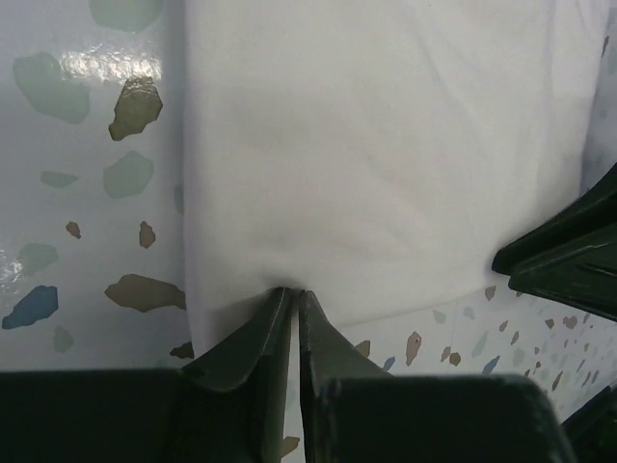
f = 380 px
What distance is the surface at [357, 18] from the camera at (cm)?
About 14.1cm.

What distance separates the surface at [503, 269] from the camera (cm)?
Somewhere near 22.8cm.

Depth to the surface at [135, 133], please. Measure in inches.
Around 4.4in.

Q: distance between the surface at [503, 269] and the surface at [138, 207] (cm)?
Somewhere around 20.5cm.

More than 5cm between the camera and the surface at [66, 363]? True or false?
true

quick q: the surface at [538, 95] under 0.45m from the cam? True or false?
true

